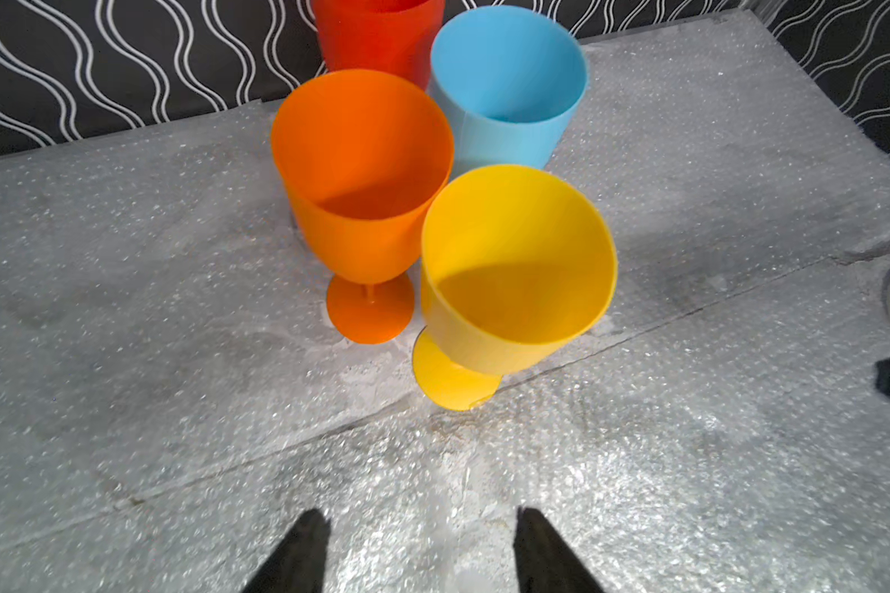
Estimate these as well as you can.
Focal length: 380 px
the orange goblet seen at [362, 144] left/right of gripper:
left
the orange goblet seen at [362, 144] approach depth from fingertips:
17.1cm
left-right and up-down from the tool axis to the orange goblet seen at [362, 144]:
left by 3.5cm and up by 7.6cm
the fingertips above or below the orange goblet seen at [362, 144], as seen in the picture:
below
